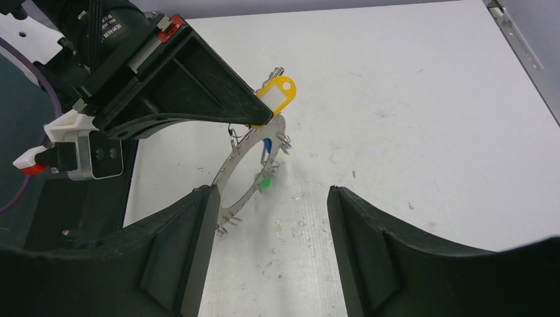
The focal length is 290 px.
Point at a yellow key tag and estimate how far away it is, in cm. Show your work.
Location: (277, 94)
Opposite edges: (266, 104), (292, 80)
Apparent size = √((292 - 266)² + (104 - 80)²) = 35 px
Real size ≈ 2.7 cm
Depth = focal length × real size / apparent size = 290 × 2.7 / 35 = 22.4 cm
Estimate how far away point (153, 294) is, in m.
0.072
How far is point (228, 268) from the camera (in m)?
0.381
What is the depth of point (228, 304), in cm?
36.1
